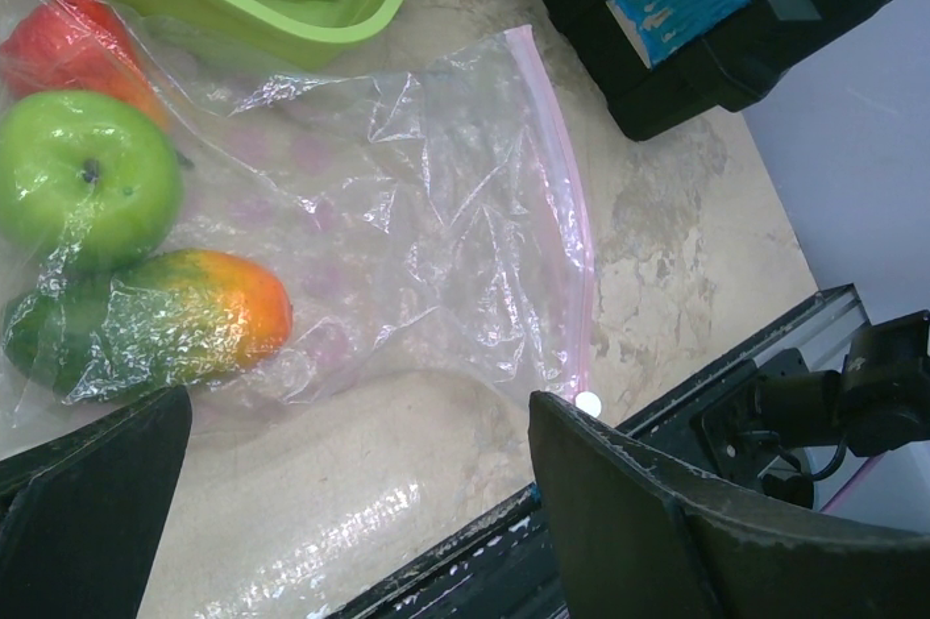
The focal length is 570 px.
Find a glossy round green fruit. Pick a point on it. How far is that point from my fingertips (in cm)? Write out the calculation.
Where the fingertips would meet: pixel (357, 399), depth ≈ 14.8 cm
Glossy round green fruit: pixel (81, 167), depth ≈ 22.1 cm
Ahead = object depth − fingertip depth = 22.1 − 14.8 = 7.3 cm
Right of the fingertips ≈ -11.2 cm
Down from the fingertips ≈ -7.8 cm
Distance = √(ahead² + right² + down²) = √(7.3² + (-11.2)² + (-7.8)²) = 15.5 cm
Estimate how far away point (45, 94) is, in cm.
22.6
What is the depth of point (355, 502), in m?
0.32
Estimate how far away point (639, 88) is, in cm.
49.2
